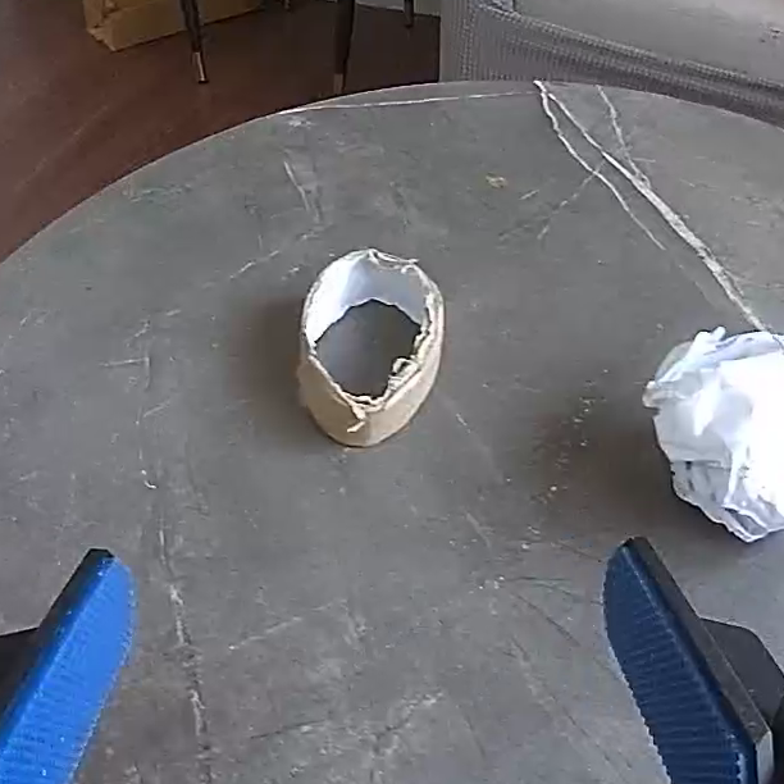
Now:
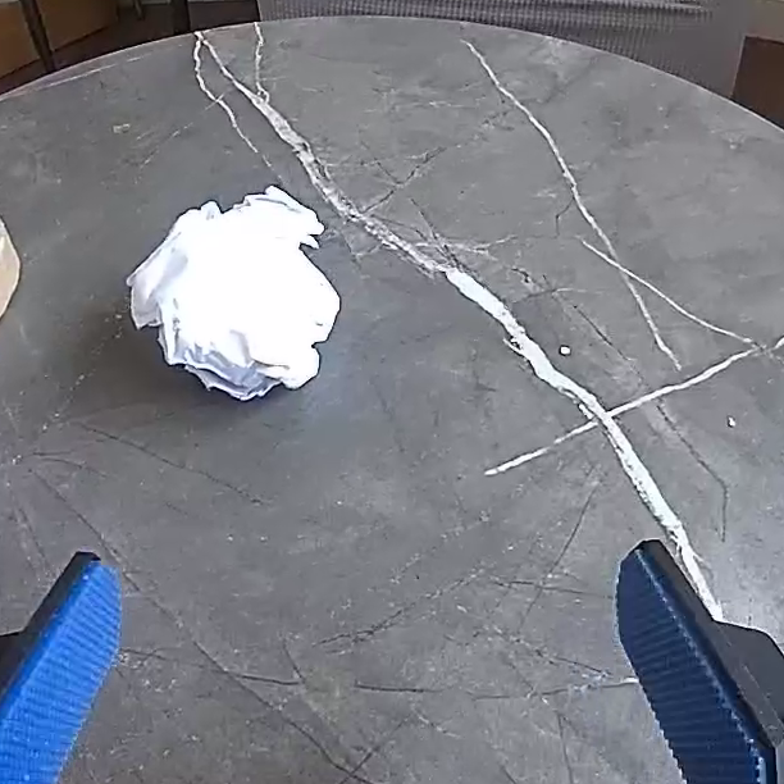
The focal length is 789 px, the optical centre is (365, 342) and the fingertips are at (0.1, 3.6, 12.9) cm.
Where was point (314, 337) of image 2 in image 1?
out of view
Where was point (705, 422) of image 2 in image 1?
out of view
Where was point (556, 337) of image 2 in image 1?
out of view
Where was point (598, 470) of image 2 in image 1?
out of view
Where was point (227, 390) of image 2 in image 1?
[736, 530]
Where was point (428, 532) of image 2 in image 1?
out of view
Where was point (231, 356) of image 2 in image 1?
[781, 507]
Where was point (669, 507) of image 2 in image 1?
out of view
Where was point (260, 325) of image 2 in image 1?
out of view
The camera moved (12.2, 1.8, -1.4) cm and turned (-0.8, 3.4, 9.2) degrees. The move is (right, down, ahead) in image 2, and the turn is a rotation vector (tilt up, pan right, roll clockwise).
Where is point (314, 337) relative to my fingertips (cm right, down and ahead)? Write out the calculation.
Match in image 1: out of view, so can't triangulate
Depth by eye ≈ 19.0 cm
Right of the camera = (x - centre x) * depth / focal length = (314 - 365) * 19.0 / 789 = -1.2 cm
Down from the camera = (y - centre y) * depth / focal length = (337 - 342) * 19.0 / 789 = -0.1 cm
From the fingertips = (right, down, depth) - fingertips = (-1.2, -0.1, 19.0) - (0.1, 3.6, 12.9) = (-1.3, -3.7, 6.1) cm
Between the fingers? no
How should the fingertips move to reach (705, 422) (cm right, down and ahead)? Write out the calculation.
Match in image 1: out of view, so can't triangulate
Depth by eye ≈ 18.5 cm
Right of the camera ≈ 8.6 cm
Down from the camera ≈ 2.0 cm
From the fingertips = (right, down, depth) - fingertips = (8.6, 2.0, 18.5) - (0.1, 3.6, 12.9) = (8.5, -1.6, 5.6) cm
Between the fingers? no
